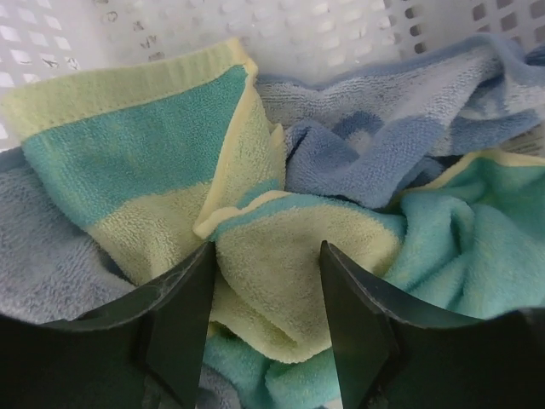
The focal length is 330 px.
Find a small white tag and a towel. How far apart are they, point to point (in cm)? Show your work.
Small white tag: pixel (530, 142), depth: about 15.8 cm
Towel: pixel (368, 135), depth: about 16.8 cm
Offset across the image: about 7.6 cm
Depth offset = 16.8 - 15.8 = 1.0 cm
Straight-line distance = sqrt(offset across the image^2 + depth offset^2) = sqrt(7.6^2 + 1.0^2) = 7.7 cm
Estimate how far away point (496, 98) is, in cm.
14.3
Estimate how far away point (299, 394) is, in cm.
14.0
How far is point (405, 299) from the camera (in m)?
0.085
